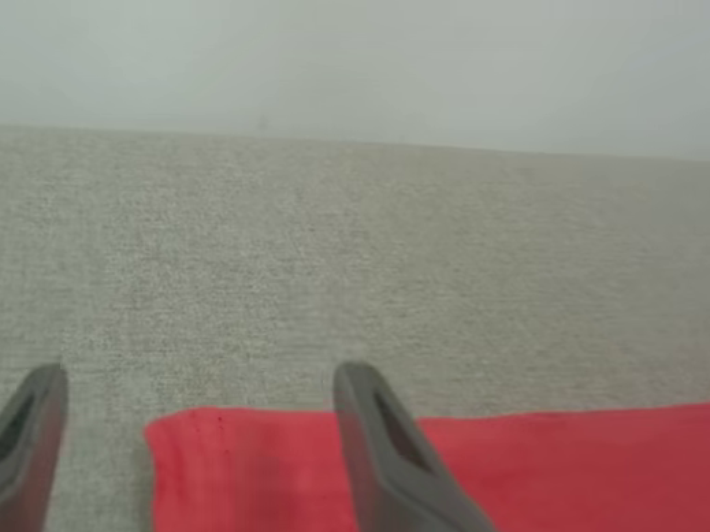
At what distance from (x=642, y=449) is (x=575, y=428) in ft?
0.06

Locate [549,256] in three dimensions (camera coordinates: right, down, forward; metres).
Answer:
(0.072, -0.002, 0.283)

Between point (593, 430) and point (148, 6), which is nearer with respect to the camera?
point (593, 430)

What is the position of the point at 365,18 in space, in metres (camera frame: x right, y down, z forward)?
(0.003, -0.150, 0.441)

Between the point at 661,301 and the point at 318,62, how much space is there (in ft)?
0.85

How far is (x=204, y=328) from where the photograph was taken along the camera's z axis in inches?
7.24

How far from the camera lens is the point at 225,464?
0.469ft

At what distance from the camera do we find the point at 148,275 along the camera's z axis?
0.644 feet

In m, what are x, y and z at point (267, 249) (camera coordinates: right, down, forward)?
(-0.030, -0.006, 0.230)

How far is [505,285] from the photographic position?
0.826 ft

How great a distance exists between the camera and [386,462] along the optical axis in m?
0.09

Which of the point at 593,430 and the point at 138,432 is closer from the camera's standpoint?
the point at 138,432

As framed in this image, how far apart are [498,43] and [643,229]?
19.9 cm

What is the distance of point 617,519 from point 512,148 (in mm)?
392

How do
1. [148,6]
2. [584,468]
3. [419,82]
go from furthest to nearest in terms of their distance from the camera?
[419,82], [148,6], [584,468]

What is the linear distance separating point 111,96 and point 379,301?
0.27 meters

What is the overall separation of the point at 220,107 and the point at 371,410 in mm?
375

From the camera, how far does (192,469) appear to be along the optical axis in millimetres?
139

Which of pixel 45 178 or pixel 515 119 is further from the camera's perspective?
pixel 515 119

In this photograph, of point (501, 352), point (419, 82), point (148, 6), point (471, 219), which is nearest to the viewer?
point (501, 352)

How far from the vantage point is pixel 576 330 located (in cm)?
23.8

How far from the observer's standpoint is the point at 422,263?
250mm

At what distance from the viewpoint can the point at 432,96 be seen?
1.598ft
